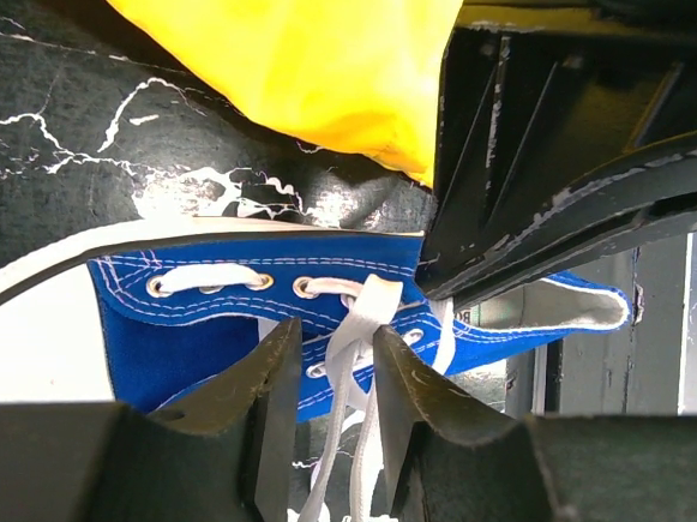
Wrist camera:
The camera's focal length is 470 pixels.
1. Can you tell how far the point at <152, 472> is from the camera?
1.6 inches
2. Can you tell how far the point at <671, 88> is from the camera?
3.0 inches
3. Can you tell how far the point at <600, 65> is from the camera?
3.7 inches
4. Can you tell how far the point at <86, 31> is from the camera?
7.1 inches
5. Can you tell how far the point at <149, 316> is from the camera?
5.8 inches
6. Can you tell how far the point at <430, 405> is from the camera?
3.2 inches
